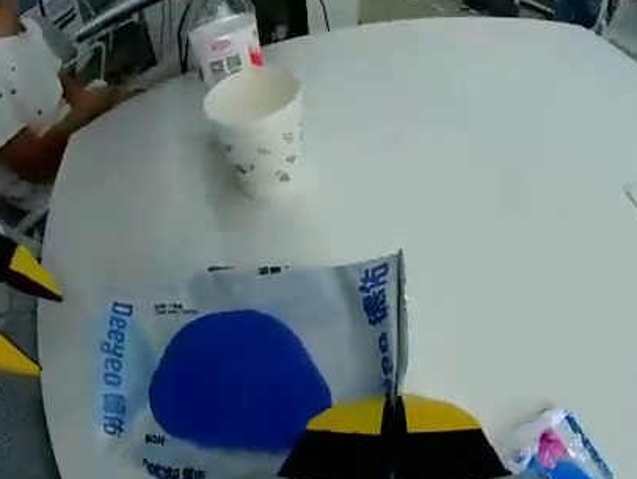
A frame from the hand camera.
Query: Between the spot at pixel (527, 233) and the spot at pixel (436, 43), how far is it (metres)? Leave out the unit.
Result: 0.35
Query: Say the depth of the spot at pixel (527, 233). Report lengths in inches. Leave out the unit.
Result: 8
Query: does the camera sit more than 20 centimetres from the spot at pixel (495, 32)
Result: yes
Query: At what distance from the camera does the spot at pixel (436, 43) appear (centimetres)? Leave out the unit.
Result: 41
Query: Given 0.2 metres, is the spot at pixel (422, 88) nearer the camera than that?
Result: no
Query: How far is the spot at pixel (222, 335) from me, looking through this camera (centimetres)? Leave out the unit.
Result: 18
